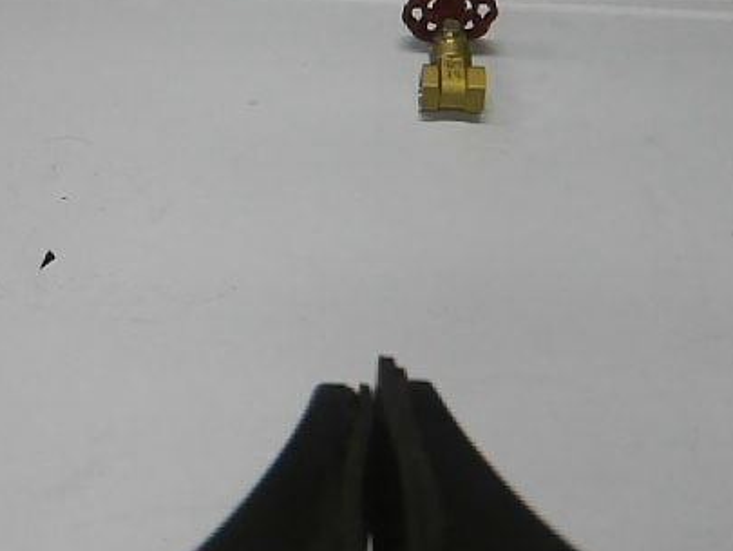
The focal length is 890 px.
(1) Depth reading at the spot at pixel 237,211?
Solution: That's 16.5in.
(2) How far are the spot at pixel 523,321 and the spot at pixel 265,421 from each other?
Solution: ~4.7in
(3) What is the distance between the camera and the spot at pixel 444,280?
Solution: 15.7in or so.
